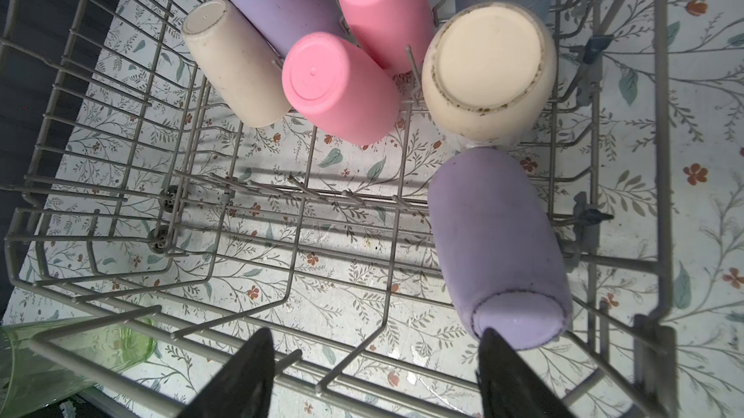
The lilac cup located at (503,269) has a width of 6.4 cm.
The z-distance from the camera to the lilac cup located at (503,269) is 14.1 cm.
